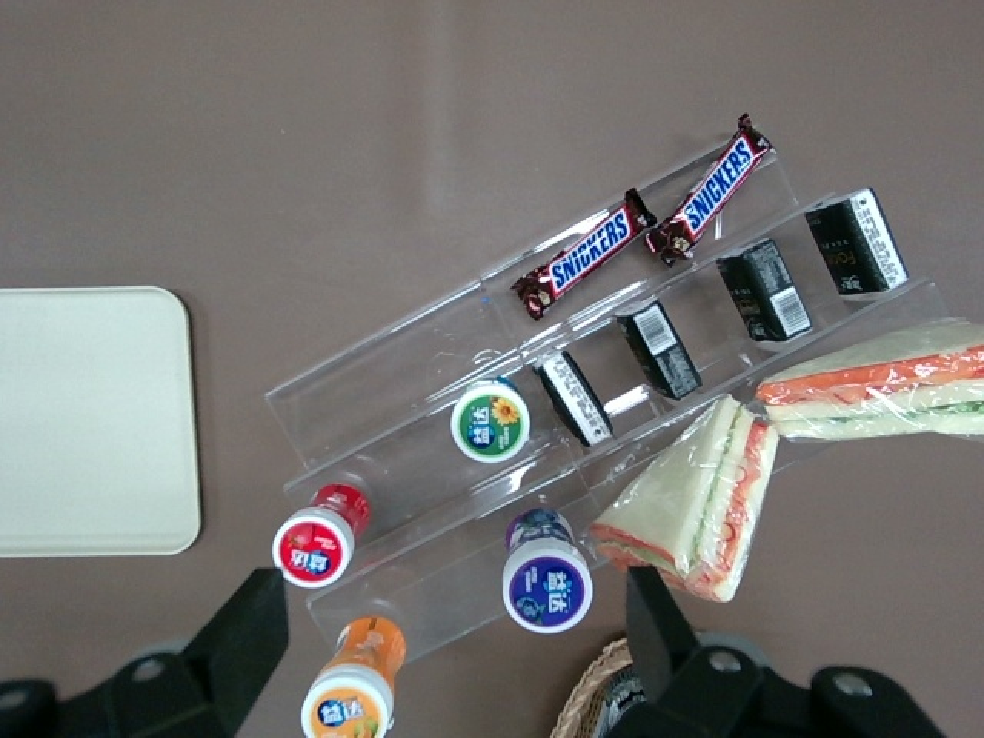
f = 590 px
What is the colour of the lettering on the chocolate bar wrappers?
White and blue

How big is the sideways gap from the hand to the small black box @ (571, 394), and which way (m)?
Right by 0.061 metres

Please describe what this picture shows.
The picture shows a clear tiered rack holding chocolate bars, small black boxes, round-lidded containers and wrapped sandwiches on a brownish-grey surface, with a pale rectangular board to the left and dark gripper fingers at the bottom edge.

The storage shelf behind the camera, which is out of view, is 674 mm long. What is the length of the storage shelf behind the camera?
The storage shelf behind the camera is 674 mm long.

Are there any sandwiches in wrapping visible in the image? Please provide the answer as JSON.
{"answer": "yes"}

